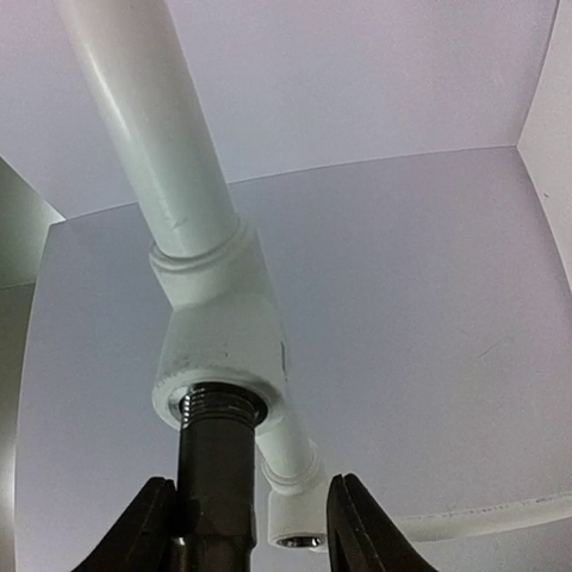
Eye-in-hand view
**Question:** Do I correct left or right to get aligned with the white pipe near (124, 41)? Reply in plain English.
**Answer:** The side of the gripper that the white pipe near (124, 41) is on is the left.

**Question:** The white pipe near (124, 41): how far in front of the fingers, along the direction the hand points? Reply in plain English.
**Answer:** For the fingertips to be even with the white pipe near (124, 41), the arm must advance 32 mm.

